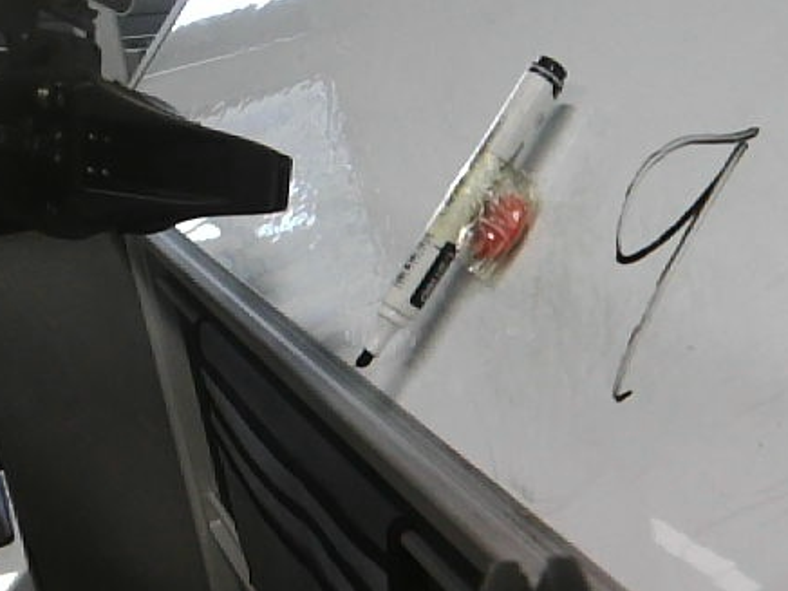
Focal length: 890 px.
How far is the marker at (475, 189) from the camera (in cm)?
34.7
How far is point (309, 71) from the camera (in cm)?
51.7
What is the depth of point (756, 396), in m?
0.239
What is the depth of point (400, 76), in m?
0.444
